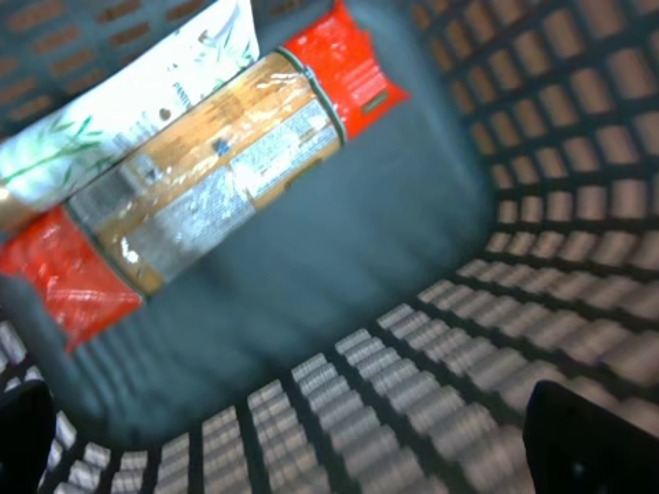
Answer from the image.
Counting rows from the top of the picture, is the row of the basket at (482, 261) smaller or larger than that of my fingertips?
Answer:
Smaller.
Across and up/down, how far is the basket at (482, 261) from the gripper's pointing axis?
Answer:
Right 150 mm, down 83 mm.
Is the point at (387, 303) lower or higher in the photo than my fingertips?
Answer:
Higher.
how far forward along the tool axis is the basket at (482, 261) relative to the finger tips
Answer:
Approx. 223 mm.
